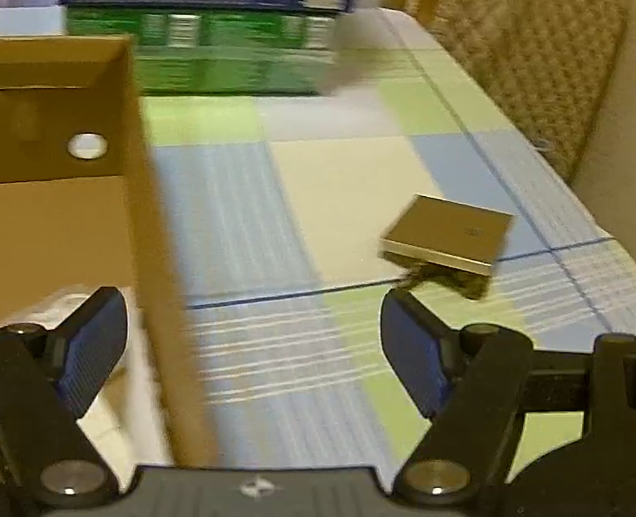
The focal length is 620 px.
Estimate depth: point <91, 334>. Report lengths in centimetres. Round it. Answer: 12
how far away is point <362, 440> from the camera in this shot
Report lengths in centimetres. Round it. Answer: 37
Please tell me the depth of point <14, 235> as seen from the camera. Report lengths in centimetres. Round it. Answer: 41
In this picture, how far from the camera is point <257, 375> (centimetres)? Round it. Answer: 39
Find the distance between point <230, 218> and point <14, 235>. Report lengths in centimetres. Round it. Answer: 17
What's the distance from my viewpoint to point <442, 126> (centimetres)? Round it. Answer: 64
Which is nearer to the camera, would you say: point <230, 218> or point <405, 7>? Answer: point <230, 218>
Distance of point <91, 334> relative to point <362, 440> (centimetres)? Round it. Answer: 29
